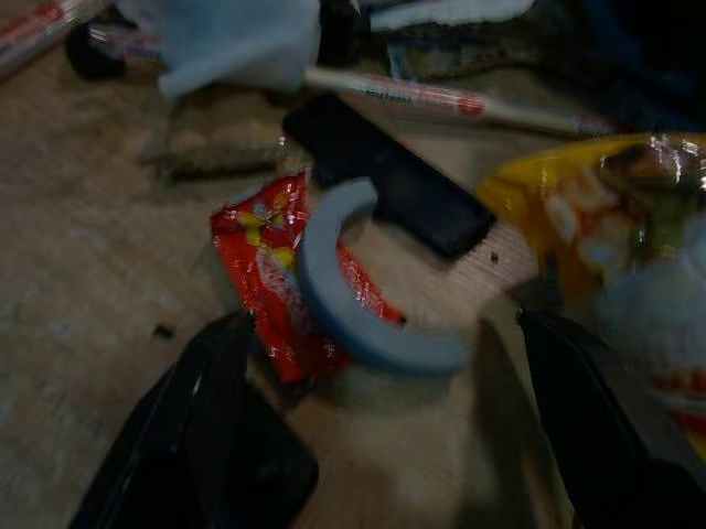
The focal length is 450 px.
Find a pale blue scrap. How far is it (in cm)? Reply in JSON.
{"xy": [226, 39], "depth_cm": 18.5}
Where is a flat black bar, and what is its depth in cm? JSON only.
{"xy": [386, 183], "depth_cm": 18.4}
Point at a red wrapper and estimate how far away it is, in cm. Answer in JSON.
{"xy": [280, 278], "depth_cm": 15.0}
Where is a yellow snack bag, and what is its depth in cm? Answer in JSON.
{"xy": [600, 215], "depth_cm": 12.7}
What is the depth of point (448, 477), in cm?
12.5
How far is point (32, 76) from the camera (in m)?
0.21
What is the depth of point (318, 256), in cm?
14.1
